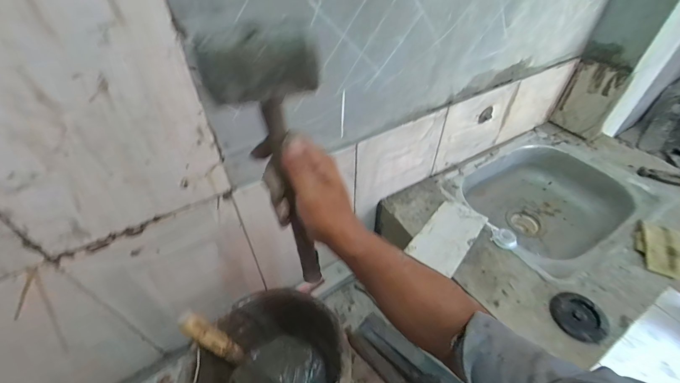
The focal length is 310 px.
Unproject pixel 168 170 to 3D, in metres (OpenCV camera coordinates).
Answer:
(-0.242, -0.029, 0.438)

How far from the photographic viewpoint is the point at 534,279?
0.64m

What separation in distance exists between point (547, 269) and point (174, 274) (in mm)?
747

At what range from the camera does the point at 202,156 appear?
1.480ft

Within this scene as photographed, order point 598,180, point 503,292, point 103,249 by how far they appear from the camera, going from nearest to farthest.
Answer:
point 103,249 → point 503,292 → point 598,180

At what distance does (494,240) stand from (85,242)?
74.9 cm

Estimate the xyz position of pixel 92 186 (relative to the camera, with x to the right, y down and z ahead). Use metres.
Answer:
(-0.315, -0.006, 0.396)

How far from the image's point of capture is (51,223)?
15.60 inches

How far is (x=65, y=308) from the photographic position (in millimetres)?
497

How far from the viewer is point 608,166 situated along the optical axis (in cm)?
88.7

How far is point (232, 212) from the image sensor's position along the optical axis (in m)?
0.55

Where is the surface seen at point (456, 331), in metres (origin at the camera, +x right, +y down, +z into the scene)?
(0.127, 0.154, 0.341)

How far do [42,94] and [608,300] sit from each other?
933mm

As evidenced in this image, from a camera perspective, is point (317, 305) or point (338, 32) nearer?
point (338, 32)

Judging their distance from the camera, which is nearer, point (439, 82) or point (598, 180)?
point (439, 82)

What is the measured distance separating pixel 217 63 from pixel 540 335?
2.224 ft

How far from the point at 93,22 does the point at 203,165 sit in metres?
0.21

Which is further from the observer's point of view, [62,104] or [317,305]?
[317,305]

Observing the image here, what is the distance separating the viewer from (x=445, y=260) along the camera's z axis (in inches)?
26.17

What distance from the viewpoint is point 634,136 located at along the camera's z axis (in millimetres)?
1667

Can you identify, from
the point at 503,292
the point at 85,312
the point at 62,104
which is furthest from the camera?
the point at 503,292

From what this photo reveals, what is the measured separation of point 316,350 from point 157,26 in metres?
0.63

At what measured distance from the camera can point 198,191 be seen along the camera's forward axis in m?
0.48
